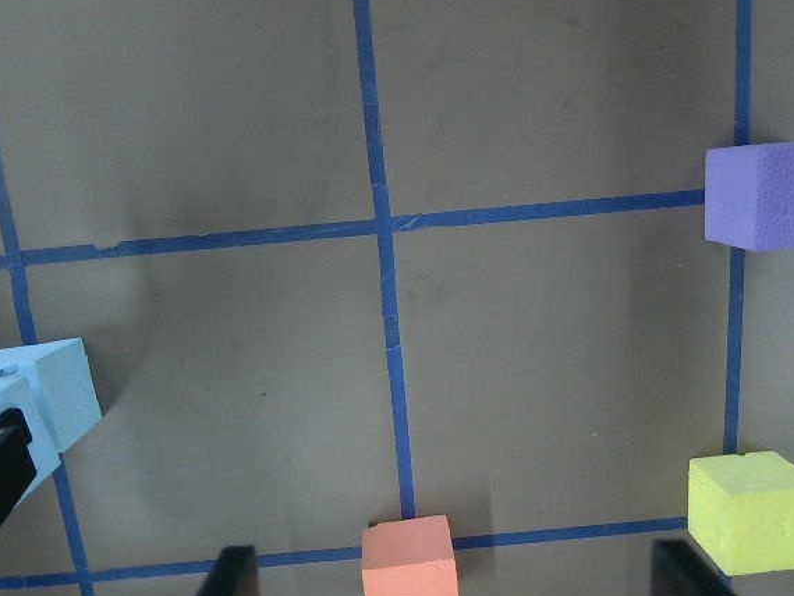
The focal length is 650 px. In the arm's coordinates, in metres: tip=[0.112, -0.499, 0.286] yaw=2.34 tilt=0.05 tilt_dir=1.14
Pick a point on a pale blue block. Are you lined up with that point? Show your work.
Pale blue block: at (55, 369)
Spot straight below the gripper: (412, 341)
Error right in the image ≈ -0.223 m
Error up in the image ≈ -0.004 m
Image right, in the arm's axes = (cos(yaw), sin(yaw)) = (cos(2.34), sin(2.34)) = (-0.696, 0.718)
Image up, in the arm's axes = (-sin(yaw), cos(yaw)) = (-0.718, -0.696)
Move = error right × image right + error up × image up = -0.223 × (-0.696, 0.718) + (-0.004) × (-0.718, -0.696) = (0.158, -0.157) m
Goal = tip + move = (0.112, -0.499) + (0.158, -0.157) = (0.270, -0.656) m
Distance to move = √(0.158² + (-0.157)²) = 0.223 m
Lined up (within 0.02 m)? 0.223 ≥ 0.02, so no
